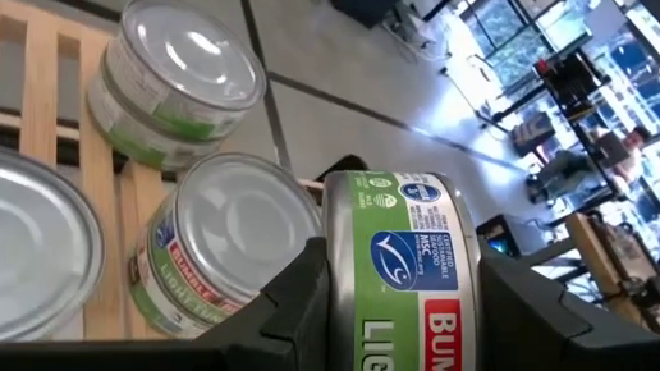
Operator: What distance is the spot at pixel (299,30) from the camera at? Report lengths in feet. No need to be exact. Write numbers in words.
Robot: Nine feet
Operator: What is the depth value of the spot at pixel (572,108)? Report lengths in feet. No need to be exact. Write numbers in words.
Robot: Twelve feet
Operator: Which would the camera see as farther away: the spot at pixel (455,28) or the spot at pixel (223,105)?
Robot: The spot at pixel (455,28)
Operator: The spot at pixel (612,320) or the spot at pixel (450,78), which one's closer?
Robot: The spot at pixel (612,320)
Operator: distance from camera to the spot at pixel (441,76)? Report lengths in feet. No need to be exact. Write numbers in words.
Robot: Fourteen feet
